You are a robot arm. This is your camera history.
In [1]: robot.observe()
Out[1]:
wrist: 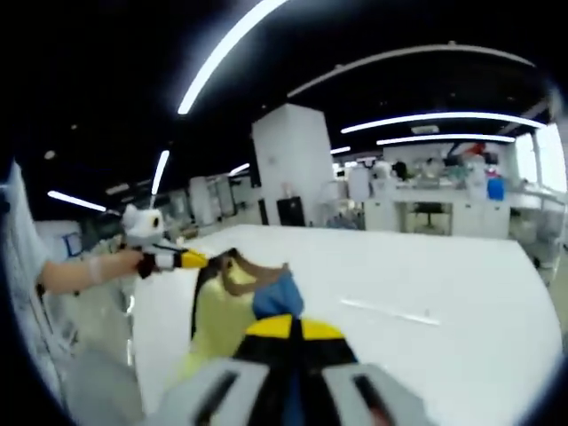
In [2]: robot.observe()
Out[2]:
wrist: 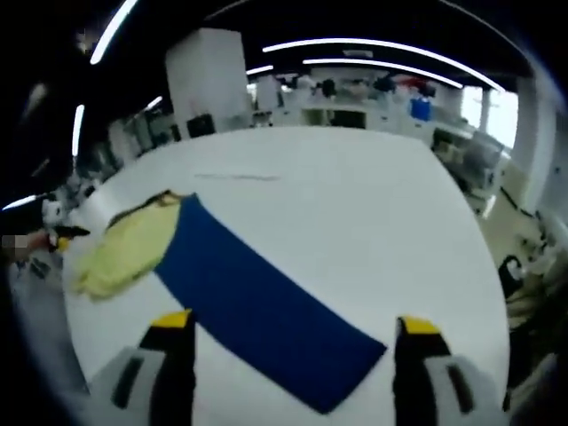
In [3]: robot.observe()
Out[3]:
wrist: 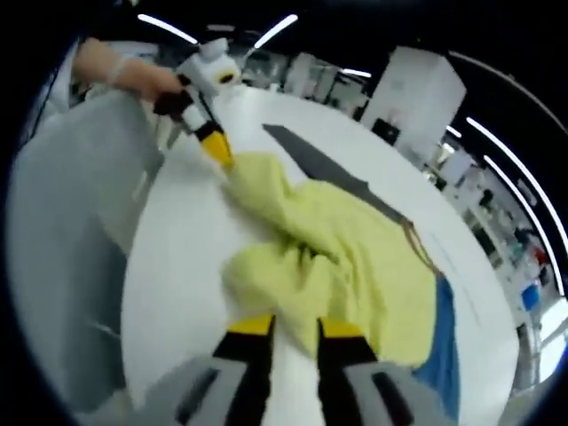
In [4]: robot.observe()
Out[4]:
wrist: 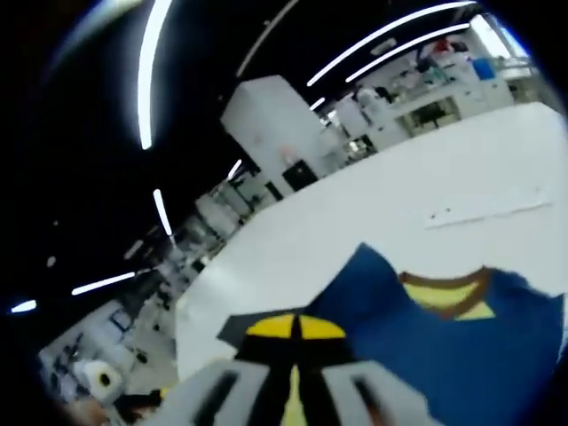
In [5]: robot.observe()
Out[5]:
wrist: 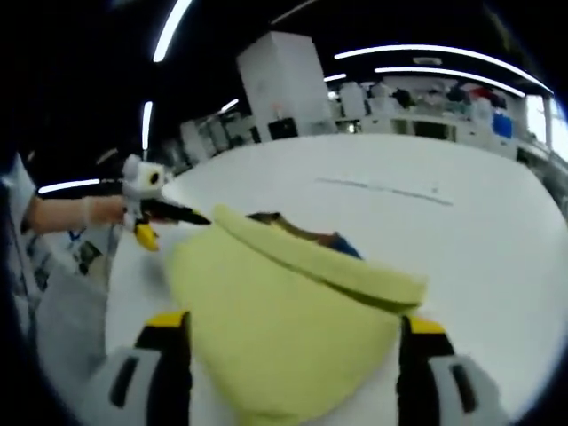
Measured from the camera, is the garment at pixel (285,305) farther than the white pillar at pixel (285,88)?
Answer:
No.
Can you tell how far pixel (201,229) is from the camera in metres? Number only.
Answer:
0.351
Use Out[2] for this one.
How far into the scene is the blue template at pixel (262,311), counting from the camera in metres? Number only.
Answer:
0.178
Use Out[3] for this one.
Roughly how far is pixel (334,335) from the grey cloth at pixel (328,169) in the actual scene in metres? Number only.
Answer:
0.369
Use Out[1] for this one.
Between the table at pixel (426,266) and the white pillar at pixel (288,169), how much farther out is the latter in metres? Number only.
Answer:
2.398
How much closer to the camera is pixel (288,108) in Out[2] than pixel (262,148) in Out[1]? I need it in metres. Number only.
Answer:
1.231
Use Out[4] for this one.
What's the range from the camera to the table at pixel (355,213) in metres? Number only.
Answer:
0.497
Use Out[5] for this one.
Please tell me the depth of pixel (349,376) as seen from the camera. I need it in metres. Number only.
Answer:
0.100
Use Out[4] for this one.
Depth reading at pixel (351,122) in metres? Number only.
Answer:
1.925
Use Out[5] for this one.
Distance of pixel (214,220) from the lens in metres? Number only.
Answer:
0.364
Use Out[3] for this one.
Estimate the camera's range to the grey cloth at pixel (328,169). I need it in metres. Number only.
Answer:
0.393
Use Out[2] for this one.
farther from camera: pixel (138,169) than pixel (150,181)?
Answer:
Yes.
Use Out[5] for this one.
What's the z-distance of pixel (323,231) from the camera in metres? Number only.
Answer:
0.261
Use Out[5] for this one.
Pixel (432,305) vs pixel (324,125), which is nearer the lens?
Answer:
pixel (432,305)
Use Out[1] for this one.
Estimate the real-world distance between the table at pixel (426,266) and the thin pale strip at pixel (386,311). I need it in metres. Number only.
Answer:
0.279
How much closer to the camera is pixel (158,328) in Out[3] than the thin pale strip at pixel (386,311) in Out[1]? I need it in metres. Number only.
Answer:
0.286
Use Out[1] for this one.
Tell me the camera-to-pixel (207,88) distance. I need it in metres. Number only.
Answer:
2.087
